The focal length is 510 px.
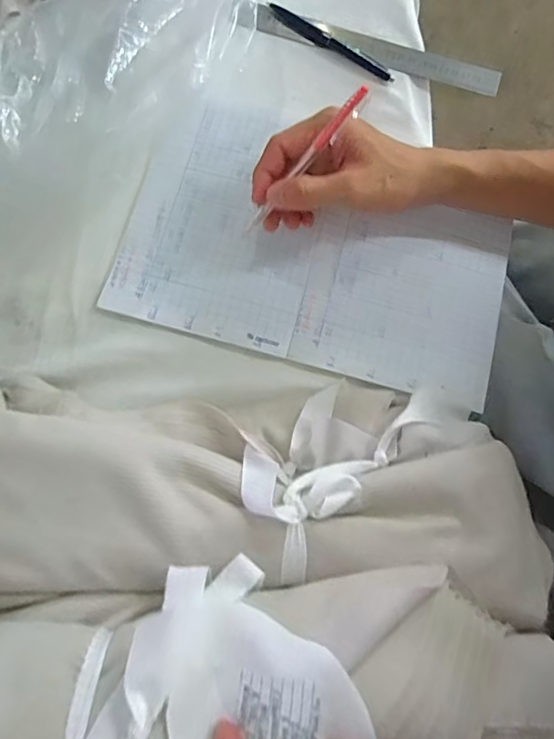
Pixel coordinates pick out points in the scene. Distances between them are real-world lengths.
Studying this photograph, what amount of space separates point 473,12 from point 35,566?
57.98 inches

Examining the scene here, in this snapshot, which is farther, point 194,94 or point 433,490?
point 194,94

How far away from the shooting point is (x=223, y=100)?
40.1 cm

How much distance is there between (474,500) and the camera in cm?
35.3

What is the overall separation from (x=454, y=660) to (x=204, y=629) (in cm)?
13.0

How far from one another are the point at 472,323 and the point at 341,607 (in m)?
0.218

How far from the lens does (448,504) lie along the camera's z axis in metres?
0.347

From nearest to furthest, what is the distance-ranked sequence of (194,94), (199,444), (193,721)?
(193,721), (199,444), (194,94)

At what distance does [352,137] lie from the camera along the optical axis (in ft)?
1.062

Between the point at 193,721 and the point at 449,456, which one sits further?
the point at 449,456

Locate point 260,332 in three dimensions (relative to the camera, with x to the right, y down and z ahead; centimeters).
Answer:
(-1.2, -3.4, 39.7)

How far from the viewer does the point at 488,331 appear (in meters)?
0.396

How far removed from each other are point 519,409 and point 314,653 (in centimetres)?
23.7

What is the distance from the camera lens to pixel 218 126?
1.317 feet

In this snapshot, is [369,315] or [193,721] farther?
[369,315]

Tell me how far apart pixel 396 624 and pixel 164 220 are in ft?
1.035

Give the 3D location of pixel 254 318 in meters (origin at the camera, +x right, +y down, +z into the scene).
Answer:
(-0.017, -0.044, 0.397)

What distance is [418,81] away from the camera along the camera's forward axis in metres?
0.411

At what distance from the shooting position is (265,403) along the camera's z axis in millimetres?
391

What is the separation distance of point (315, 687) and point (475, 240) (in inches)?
12.32

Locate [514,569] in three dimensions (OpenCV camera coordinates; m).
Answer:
(0.148, 0.117, 0.348)

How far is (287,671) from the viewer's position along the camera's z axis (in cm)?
27.0

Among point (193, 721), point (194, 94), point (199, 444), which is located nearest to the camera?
point (193, 721)
